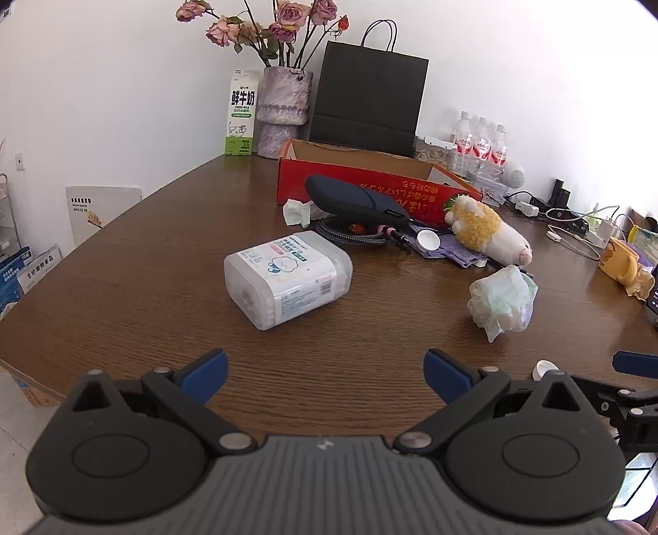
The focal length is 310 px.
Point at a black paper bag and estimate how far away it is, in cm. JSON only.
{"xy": [369, 89], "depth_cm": 63.8}
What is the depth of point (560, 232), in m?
0.666
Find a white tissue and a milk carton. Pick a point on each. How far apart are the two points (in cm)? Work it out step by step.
White tissue: pixel (298, 212), depth ≈ 39.4 cm
Milk carton: pixel (245, 80), depth ≈ 64.4 cm
Gap in the image plane ≈ 44.2 cm
Depth gap = 64.4 - 39.4 = 25.0 cm
Total distance = √(gap in the image plane² + depth gap²) = √(44.2² + 25.0²) = 50.8 cm
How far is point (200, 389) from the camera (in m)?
0.104
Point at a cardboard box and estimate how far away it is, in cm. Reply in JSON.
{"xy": [421, 186], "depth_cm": 43.1}
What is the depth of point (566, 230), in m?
0.711
